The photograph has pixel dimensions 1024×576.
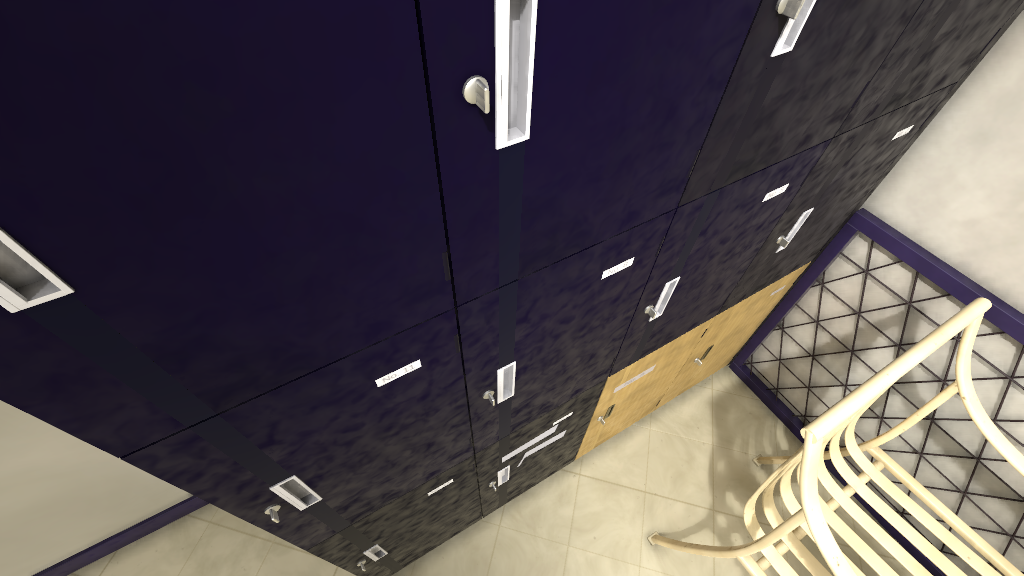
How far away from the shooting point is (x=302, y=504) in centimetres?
64.3

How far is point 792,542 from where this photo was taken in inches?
37.53

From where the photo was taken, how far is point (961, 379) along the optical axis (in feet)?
2.772

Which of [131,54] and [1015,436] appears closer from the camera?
[131,54]

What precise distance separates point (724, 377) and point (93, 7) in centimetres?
176.7

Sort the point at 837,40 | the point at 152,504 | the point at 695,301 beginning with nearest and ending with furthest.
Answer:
the point at 837,40 < the point at 695,301 < the point at 152,504

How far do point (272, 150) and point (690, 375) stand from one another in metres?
1.400

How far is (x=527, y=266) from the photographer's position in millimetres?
519

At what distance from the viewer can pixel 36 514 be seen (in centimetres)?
103.3

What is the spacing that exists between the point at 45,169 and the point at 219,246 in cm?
9.1

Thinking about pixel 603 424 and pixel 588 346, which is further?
pixel 603 424

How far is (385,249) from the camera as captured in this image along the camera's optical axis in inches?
15.24

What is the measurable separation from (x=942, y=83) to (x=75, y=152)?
3.745ft

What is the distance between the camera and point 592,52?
35.5 centimetres

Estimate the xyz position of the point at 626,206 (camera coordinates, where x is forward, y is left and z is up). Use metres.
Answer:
(0.538, -0.133, 0.095)

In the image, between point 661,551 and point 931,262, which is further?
point 661,551

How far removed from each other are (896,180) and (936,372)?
1.532ft

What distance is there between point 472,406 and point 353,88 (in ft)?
1.751

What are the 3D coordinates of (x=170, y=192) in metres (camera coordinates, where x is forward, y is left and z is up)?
(0.267, 0.197, 0.055)

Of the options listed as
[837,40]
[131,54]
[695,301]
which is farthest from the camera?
[695,301]

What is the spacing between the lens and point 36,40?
7.73 inches

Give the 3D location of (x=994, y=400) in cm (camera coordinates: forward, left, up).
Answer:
(100.3, -104.4, -24.3)

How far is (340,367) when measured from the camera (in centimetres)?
47.0
